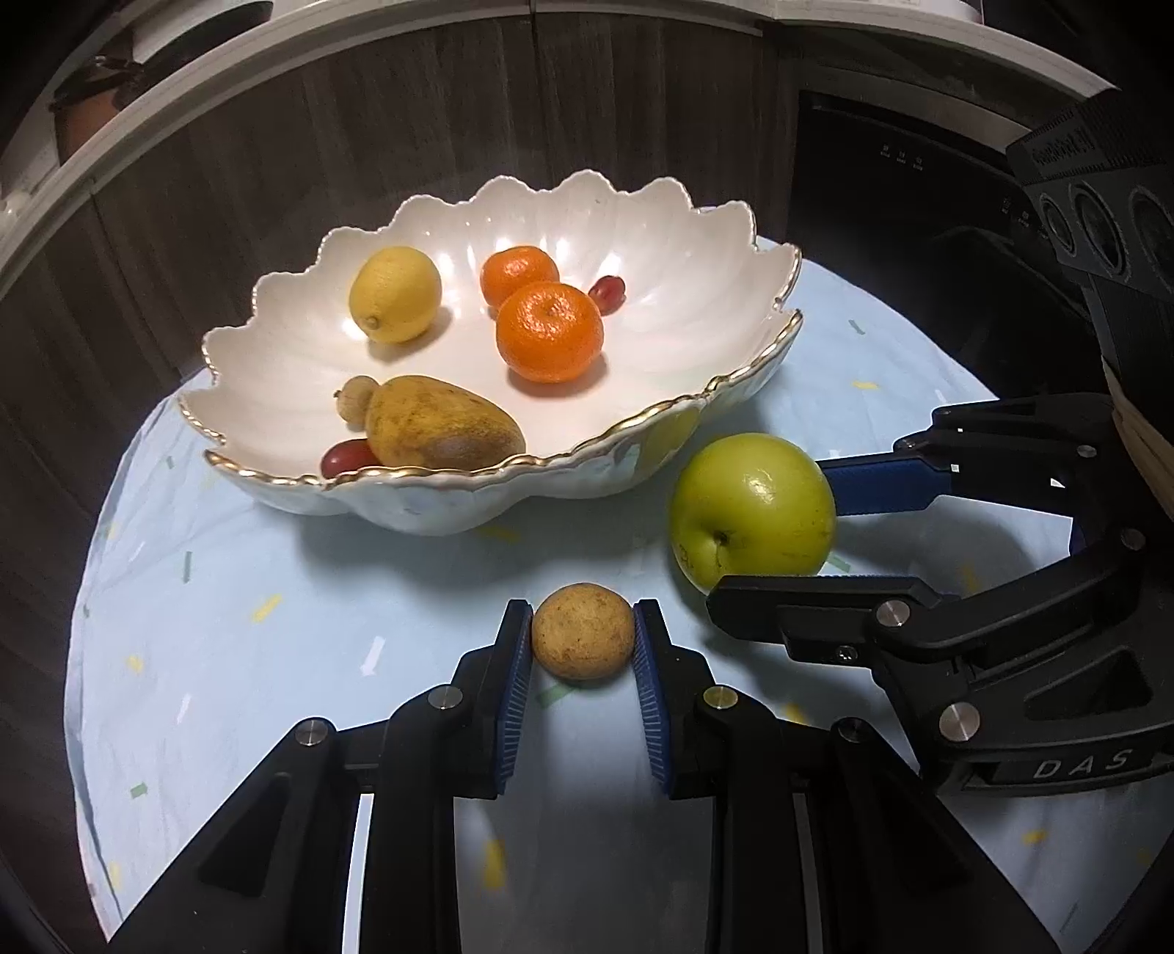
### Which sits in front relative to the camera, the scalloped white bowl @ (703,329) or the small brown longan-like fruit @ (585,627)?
the small brown longan-like fruit

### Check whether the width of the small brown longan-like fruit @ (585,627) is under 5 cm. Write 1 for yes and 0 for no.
1

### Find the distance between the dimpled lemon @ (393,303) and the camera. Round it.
approximately 20 cm

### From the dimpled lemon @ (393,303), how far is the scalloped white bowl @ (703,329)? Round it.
approximately 16 cm

